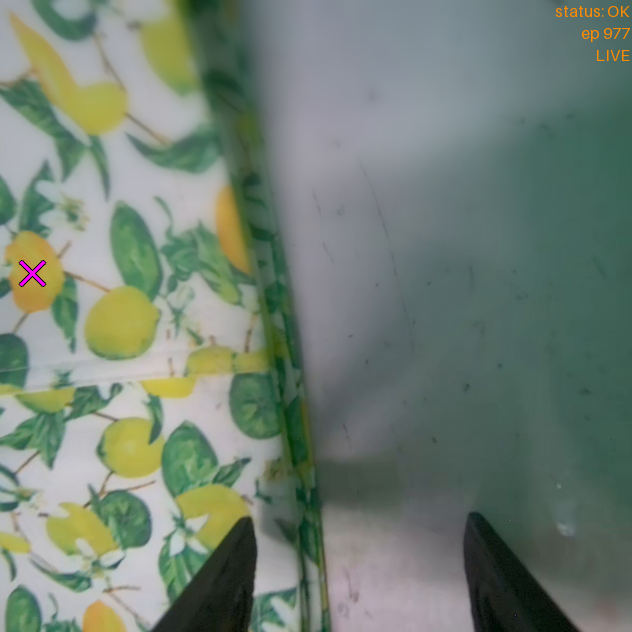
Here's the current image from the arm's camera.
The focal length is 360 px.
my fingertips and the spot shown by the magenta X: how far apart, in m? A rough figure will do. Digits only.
0.12
